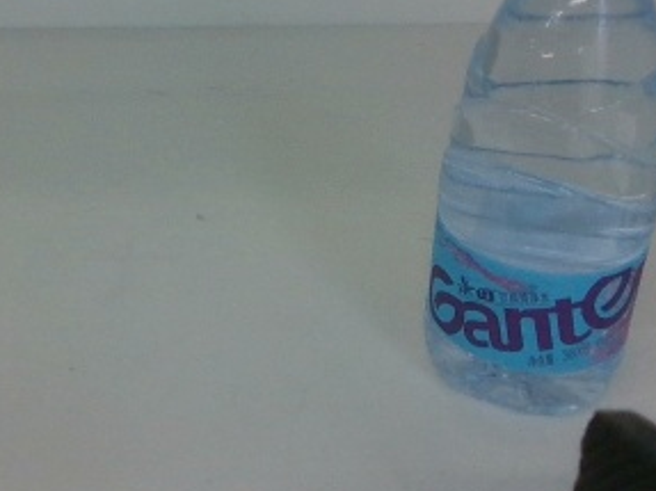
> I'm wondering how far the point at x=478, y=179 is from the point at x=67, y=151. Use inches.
approximately 9.5 inches
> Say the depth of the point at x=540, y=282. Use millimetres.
approximately 318 millimetres
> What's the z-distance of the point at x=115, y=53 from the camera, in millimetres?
approximately 589 millimetres
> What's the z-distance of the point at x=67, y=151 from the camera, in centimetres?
approximately 48.5 centimetres
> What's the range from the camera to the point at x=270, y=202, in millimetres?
approximately 458 millimetres
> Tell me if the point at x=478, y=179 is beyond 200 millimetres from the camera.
yes
